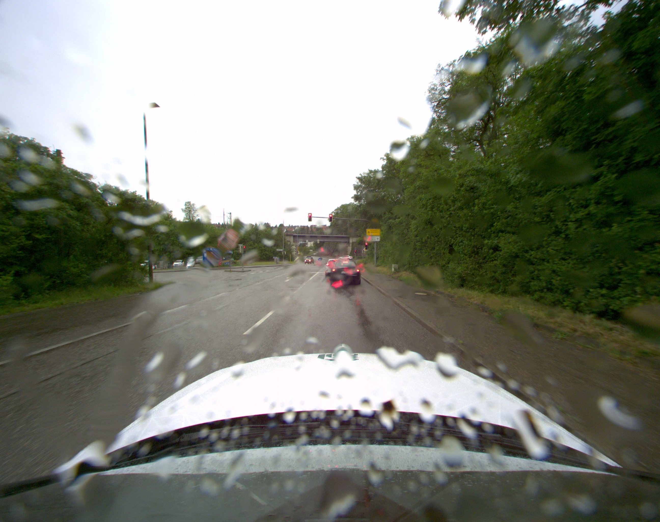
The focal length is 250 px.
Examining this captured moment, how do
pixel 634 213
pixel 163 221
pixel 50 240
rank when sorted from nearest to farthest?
pixel 634 213, pixel 50 240, pixel 163 221

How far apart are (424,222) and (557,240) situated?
881 cm

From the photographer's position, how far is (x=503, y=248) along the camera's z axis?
7.07 metres

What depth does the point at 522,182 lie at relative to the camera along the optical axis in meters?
7.09

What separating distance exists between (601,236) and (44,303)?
14.8 metres

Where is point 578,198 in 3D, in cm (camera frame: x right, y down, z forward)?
(518, -127, 524)

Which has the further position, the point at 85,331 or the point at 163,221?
the point at 163,221

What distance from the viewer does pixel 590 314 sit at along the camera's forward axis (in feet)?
16.5

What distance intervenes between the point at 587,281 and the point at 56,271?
55.1ft

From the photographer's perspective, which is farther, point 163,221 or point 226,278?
point 226,278

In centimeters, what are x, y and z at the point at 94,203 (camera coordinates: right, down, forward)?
(-1054, -243, 1082)

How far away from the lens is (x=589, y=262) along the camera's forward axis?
16.4 ft

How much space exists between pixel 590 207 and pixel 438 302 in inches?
158

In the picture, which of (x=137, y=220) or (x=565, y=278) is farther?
(x=137, y=220)

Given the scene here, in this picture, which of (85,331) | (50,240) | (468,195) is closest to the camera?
(85,331)

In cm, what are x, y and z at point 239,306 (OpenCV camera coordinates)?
(-294, 143, 761)

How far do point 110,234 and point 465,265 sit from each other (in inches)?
633

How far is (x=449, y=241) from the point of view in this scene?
11491 mm

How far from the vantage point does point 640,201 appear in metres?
4.47

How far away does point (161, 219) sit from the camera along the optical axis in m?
13.5

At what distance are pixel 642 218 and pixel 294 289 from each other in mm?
10334

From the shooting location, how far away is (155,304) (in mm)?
8184

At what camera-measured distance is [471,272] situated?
927cm
